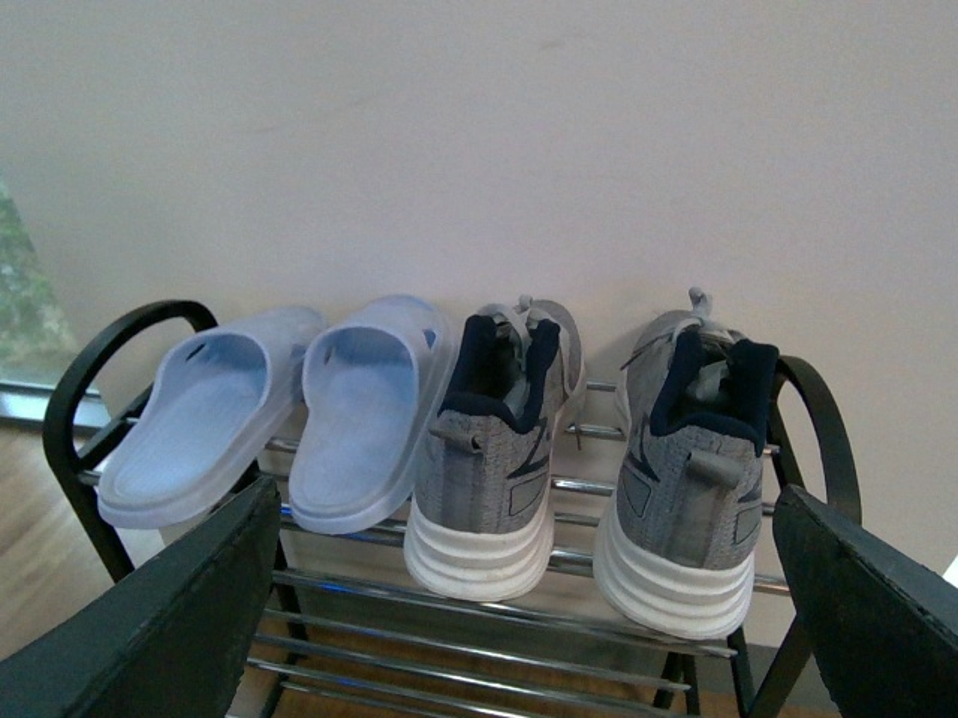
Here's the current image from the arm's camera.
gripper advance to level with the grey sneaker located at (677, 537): 12 centimetres
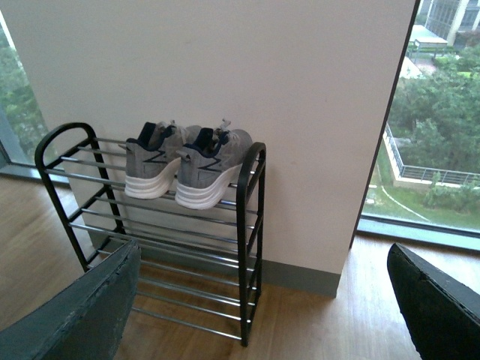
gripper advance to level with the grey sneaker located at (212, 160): 39 centimetres
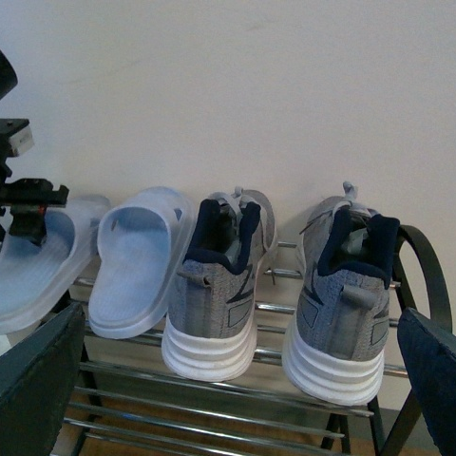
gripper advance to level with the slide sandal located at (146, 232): 32 centimetres
